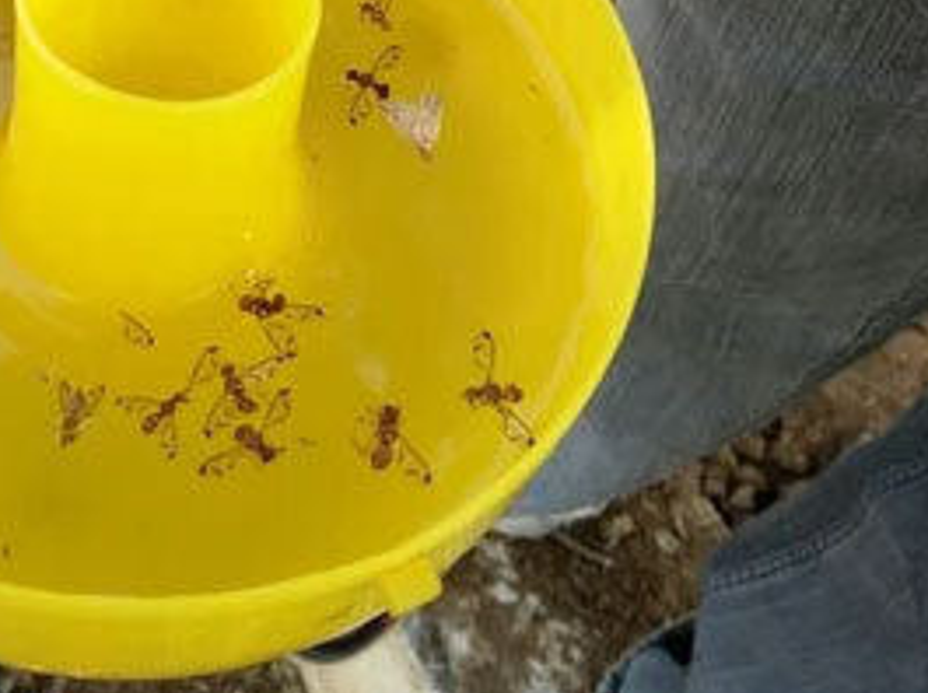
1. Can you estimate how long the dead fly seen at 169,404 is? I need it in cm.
1.3
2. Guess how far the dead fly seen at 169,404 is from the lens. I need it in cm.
33.3
